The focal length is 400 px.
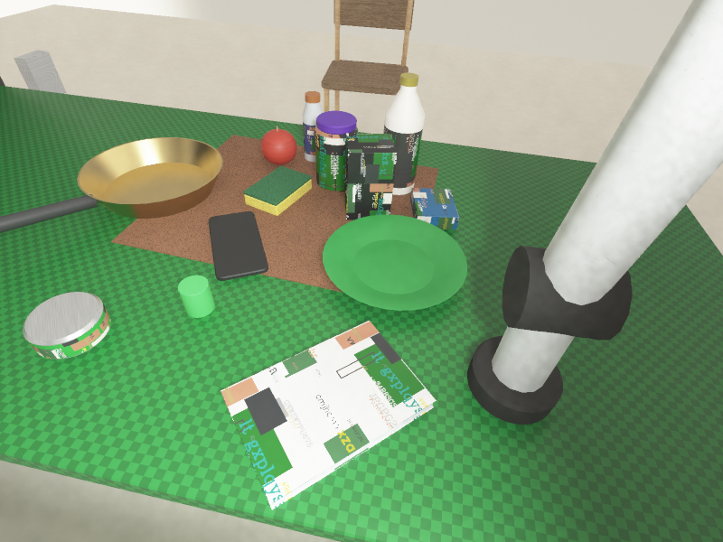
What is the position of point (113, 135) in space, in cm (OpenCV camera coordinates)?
(-55.6, -30.3, 90.7)

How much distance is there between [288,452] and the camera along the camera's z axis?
0.401m

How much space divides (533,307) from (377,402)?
0.199 metres

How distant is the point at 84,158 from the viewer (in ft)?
2.719

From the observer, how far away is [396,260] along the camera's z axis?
0.635m

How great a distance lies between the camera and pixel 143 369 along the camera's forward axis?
18.88 inches

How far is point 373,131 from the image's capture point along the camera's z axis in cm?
272.3

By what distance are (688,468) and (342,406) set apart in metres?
0.369

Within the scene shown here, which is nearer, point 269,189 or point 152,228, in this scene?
point 152,228

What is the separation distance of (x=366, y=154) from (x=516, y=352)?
0.375 metres

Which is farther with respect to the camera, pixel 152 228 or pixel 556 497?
pixel 152 228

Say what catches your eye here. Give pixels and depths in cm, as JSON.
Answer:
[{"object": "pan", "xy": [136, 182], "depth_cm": 76.4}, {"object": "sponge", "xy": [277, 190], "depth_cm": 72.4}, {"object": "box", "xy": [369, 174], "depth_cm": 65.6}, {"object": "bottle", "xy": [405, 132], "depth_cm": 69.7}]

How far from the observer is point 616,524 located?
1.256ft

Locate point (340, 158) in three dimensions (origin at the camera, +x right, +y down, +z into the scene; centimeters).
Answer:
(-3.8, -20.1, 72.5)

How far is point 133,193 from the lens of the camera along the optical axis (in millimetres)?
735

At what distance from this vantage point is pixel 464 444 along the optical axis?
0.431 metres

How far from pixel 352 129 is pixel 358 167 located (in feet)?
0.331

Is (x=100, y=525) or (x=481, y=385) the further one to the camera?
(x=100, y=525)
